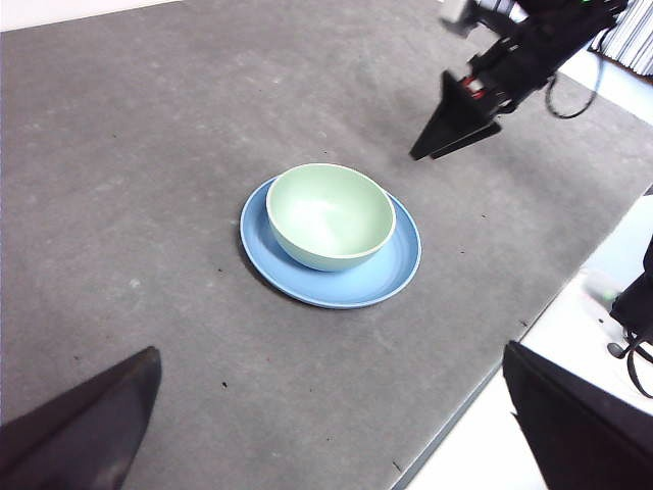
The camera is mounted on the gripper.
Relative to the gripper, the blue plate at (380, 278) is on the right.
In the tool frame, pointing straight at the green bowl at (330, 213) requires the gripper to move down.
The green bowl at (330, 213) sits 54.9 cm from the camera.
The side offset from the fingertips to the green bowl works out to 0.6 cm left.
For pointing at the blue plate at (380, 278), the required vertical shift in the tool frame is down.
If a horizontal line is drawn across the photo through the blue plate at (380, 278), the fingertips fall below it.
